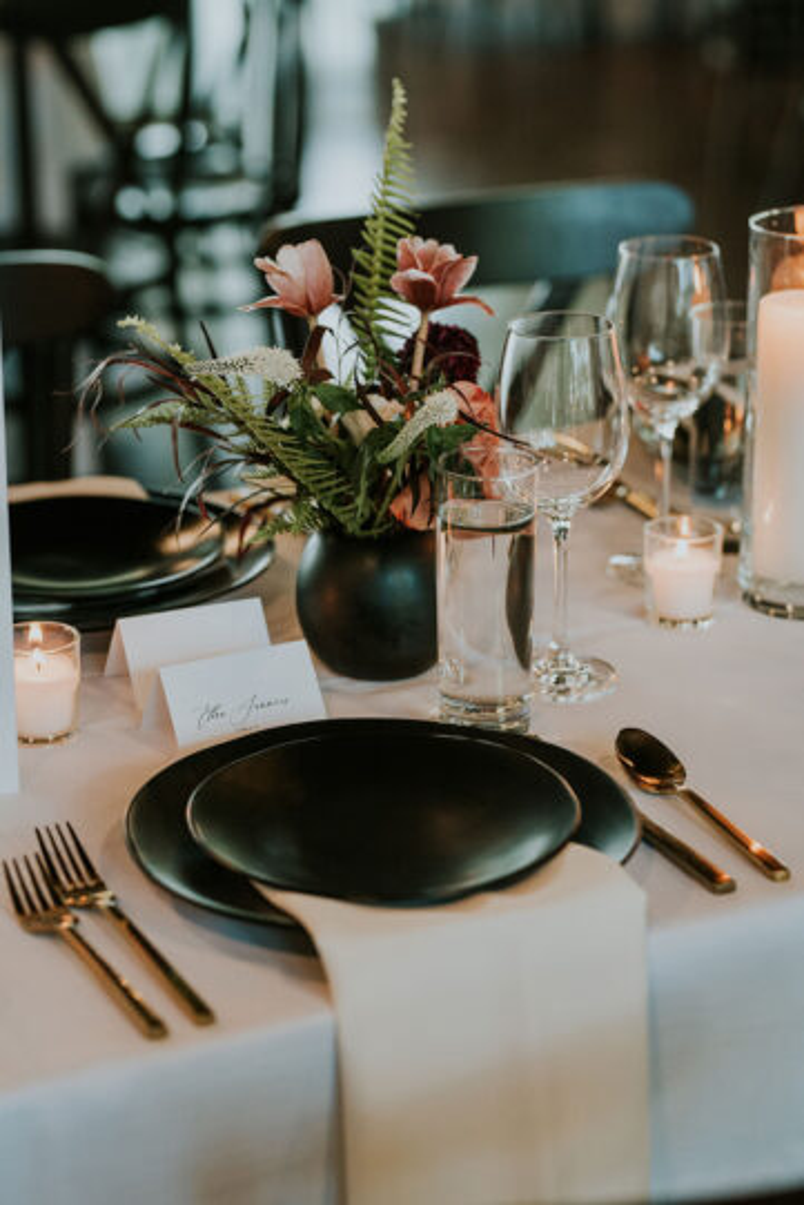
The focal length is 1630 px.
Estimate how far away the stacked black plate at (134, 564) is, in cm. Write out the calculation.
Opposite edges: (11, 561), (275, 554)
Physical size ≈ 24.3 cm
Apparent size = √((275 − 11)² + (561 − 554)²) = 264 px
Distance = focal length × physical size ÷ apparent size = 1630 × 24.3 ÷ 264 = 150.0 cm
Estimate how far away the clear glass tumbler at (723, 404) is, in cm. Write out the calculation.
Opposite edges: (728, 300), (720, 521)
Physical size ≈ 22.6 cm
Apparent size = √((728 − 720)² + (521 − 300)²) = 221 px
Distance = focal length × physical size ÷ apparent size = 1630 × 22.6 ÷ 221 = 166.7 cm
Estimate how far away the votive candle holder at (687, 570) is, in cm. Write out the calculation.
Opposite edges: (682, 514), (682, 627)
Physical size ≈ 9.7 cm
Apparent size = 627 − 514 = 113 px
Distance = focal length × physical size ÷ apparent size = 1630 × 9.7 ÷ 113 = 139.9 cm
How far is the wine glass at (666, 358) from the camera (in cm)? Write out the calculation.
Opposite edges: (665, 235), (665, 516)
Physical size ≈ 26.5 cm
Apparent size = 516 − 235 = 281 px
Distance = focal length × physical size ÷ apparent size = 1630 × 26.5 ÷ 281 = 153.7 cm
